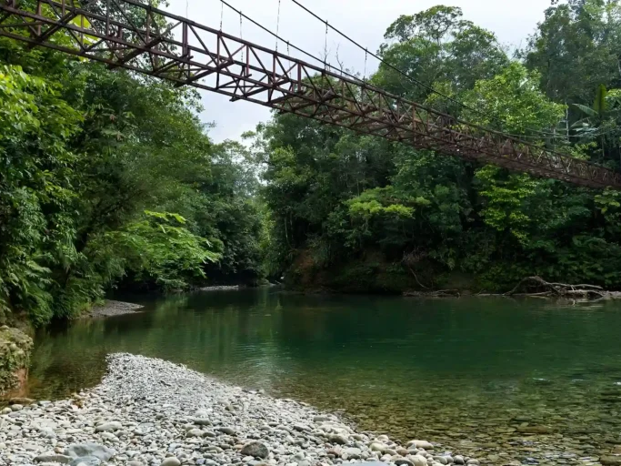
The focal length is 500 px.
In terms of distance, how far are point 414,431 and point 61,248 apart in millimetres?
12242

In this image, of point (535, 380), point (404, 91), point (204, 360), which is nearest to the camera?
point (535, 380)

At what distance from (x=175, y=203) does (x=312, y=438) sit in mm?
19267

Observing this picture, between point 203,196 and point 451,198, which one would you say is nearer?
point 451,198

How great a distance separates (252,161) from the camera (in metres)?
46.7

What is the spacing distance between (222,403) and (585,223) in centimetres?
2976

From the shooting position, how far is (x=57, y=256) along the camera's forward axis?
50.3 feet

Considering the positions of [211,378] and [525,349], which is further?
[525,349]

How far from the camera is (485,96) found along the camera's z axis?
30526 mm

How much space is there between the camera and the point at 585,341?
12.1 meters

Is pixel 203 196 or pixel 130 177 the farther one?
pixel 203 196

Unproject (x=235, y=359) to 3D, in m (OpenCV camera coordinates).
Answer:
(-1.67, 2.84, 11.18)

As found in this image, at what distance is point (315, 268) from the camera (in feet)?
122

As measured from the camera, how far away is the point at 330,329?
52.1 feet

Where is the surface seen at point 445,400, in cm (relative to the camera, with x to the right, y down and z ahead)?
(199, 245, 736)

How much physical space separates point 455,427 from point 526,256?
26.6 metres

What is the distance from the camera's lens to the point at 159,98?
1922cm

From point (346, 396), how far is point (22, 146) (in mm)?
8736

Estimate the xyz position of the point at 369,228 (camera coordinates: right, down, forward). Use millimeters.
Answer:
(3950, -276, 33503)

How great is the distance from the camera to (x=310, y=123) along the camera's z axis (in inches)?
1481

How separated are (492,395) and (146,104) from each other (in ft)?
53.4

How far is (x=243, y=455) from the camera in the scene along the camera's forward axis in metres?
4.69

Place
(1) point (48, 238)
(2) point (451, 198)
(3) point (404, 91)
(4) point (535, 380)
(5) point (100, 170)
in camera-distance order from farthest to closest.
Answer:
(3) point (404, 91), (2) point (451, 198), (5) point (100, 170), (1) point (48, 238), (4) point (535, 380)
